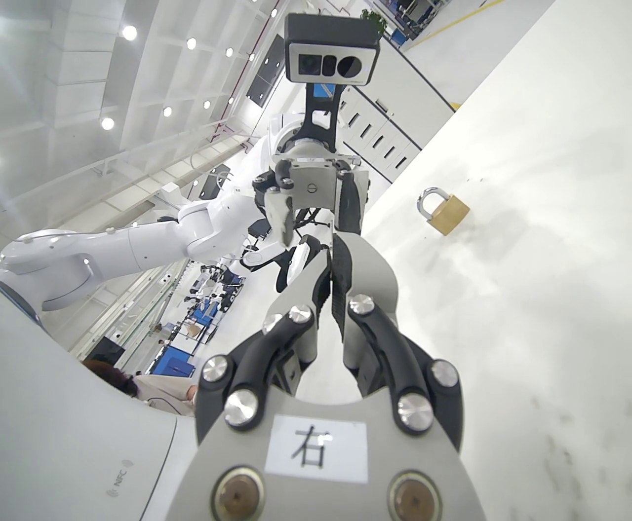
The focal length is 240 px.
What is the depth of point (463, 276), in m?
0.25
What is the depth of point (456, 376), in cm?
6.8
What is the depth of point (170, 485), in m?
0.25
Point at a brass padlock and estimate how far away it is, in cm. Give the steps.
Pixel: (447, 213)
Edges: (428, 223), (452, 194)
Size in the image = √((452 − 428)² + (223 − 194)²) = 38 px
Real size ≈ 4.4 cm
Depth = focal length × real size ÷ size in the image = 240 × 4.4 ÷ 38 = 27.8 cm
